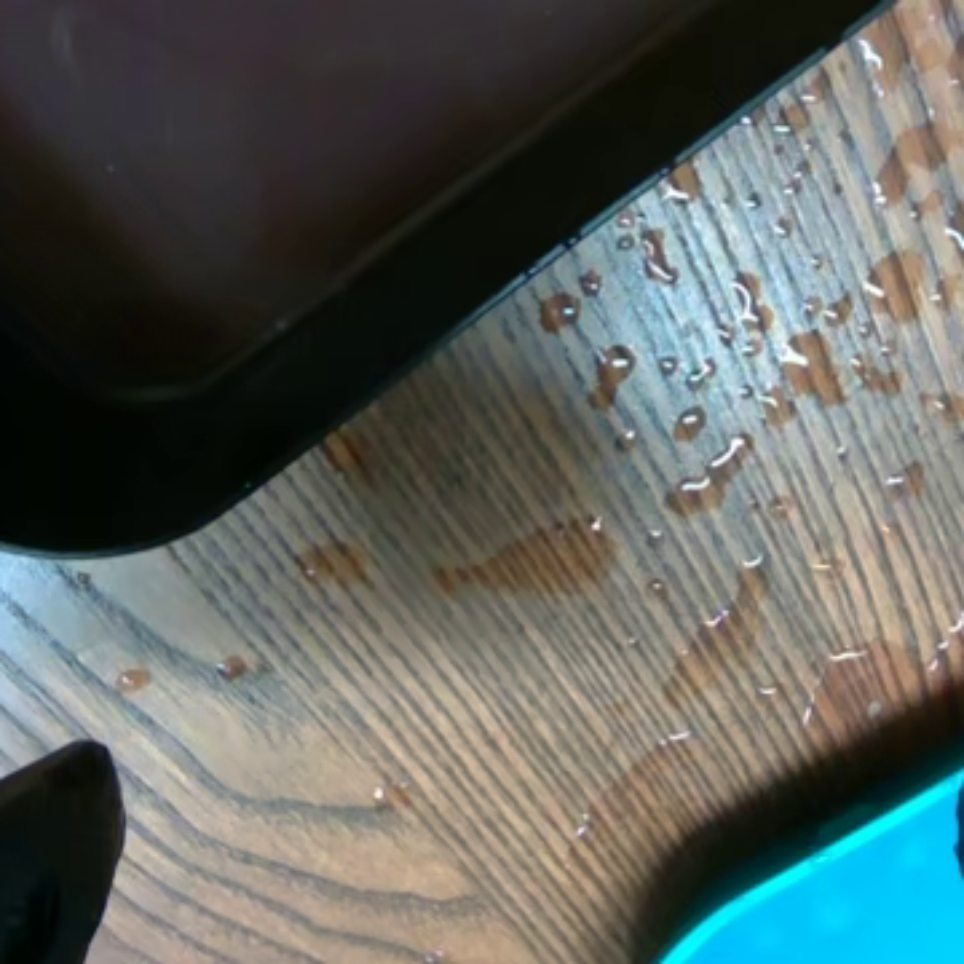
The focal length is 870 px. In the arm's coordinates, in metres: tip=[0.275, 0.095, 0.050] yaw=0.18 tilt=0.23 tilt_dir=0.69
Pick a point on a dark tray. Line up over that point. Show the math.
Dark tray: pixel (44, 464)
Where the gripper would land: (469, 562)
Error right in the picture ≈ -0.056 m
Error up in the picture ≈ 0.029 m
Picture right, in the arm's axes = (cos(yaw), sin(yaw)) = (cos(0.18), sin(0.18)) = (0.984, 0.179)
Picture up, in the arm's axes = (-sin(yaw), cos(yaw)) = (-0.179, 0.984)
Move = error right * picture right + error up * picture up = -0.056 * (0.984, 0.179) + 0.029 * (-0.179, 0.984) = (-0.060, 0.019) m
Target = tip + move = (0.275, 0.095) + (-0.060, 0.019) = (0.215, 0.114) m
Distance to move = sqrt((-0.060)^2 + 0.019^2) = 0.063 m
Lined up before the move (within 0.02 m)? 0.063 >= 0.02, so no
